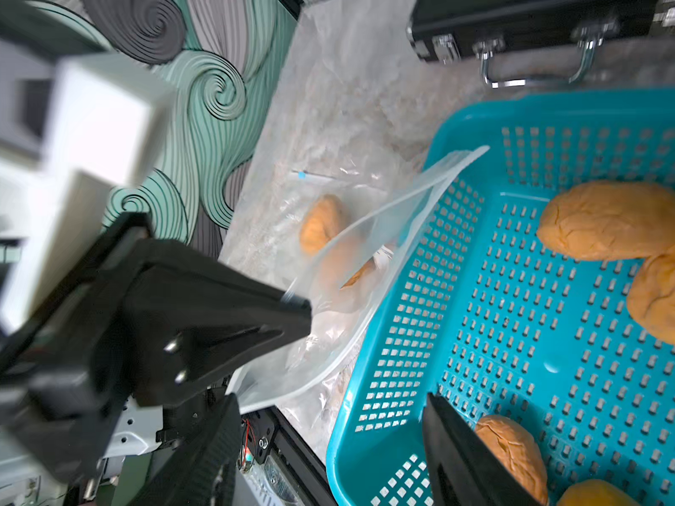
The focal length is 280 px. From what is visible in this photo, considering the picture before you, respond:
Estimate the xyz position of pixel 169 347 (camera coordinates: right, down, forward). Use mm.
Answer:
(-73, 38, 122)

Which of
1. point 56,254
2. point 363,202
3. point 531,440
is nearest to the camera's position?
point 56,254

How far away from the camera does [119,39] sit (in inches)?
19.79

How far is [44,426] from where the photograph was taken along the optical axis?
9.0 centimetres

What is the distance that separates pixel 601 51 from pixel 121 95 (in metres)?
0.42

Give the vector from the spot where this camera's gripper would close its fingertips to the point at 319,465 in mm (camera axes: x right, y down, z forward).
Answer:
(-24, 226, 302)

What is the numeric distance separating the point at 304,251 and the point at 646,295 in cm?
40.0

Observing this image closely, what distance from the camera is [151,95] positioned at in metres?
0.08

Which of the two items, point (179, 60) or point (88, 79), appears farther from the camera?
point (179, 60)

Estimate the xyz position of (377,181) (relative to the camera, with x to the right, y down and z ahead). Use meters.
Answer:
(0.061, -0.101, 0.429)

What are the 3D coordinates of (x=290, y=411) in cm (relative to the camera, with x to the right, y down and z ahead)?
(-7.3, 23.1, 44.5)

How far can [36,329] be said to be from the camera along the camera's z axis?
9.0cm

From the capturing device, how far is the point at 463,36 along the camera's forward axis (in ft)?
1.13

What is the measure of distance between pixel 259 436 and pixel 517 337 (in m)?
0.41

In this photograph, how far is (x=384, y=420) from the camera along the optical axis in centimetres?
30.2

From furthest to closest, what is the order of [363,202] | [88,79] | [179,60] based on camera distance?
1. [179,60]
2. [363,202]
3. [88,79]

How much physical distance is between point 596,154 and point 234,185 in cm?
69.4

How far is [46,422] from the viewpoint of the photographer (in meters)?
0.09

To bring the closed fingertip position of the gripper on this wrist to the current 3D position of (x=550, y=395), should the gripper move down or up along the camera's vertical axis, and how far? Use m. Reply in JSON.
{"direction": "down", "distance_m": 0.070}

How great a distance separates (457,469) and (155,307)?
11.2cm

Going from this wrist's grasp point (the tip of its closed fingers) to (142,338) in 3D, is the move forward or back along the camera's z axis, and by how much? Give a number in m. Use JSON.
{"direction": "forward", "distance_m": 0.020}

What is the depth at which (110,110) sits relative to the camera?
7.7cm

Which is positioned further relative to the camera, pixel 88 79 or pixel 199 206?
pixel 199 206

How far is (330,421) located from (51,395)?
14.63 inches

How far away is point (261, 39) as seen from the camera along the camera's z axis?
0.67m

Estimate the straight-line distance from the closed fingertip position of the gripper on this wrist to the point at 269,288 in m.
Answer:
0.07

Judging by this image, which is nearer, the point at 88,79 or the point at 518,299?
the point at 88,79
